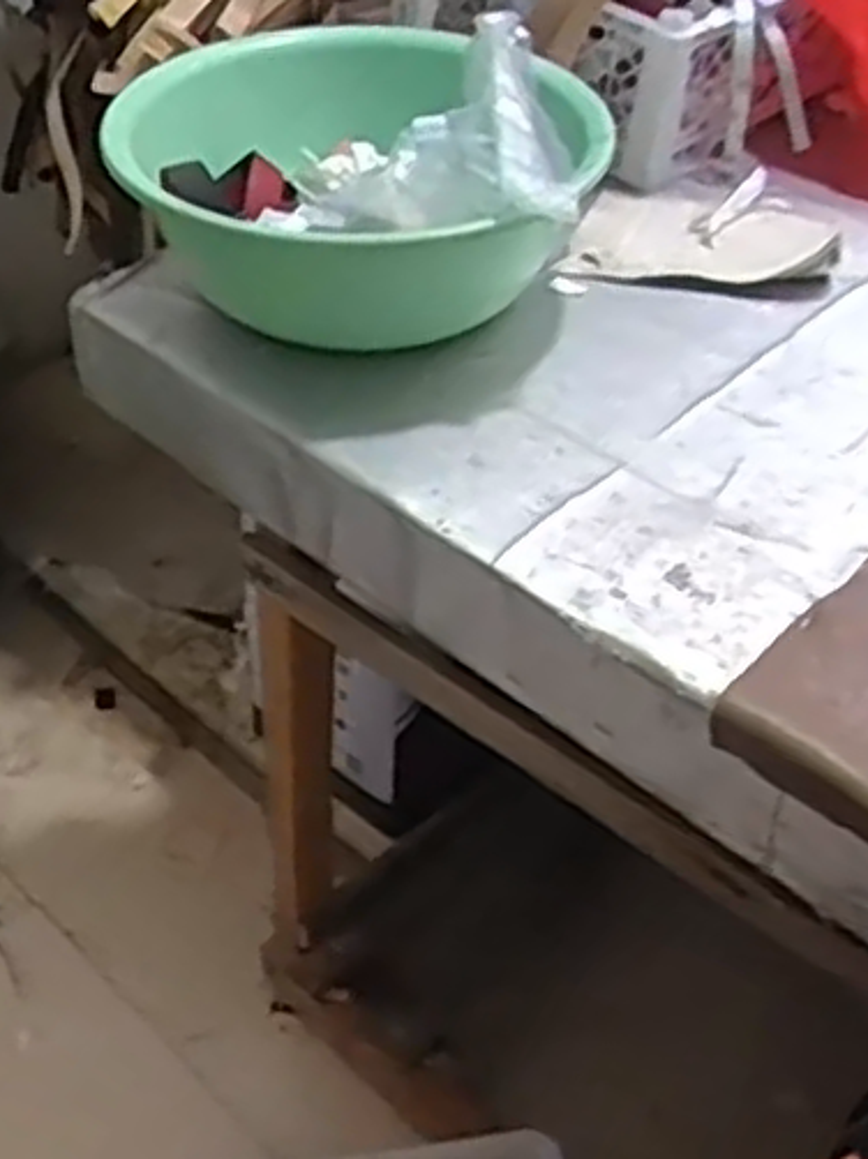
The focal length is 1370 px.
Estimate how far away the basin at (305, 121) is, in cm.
90.9
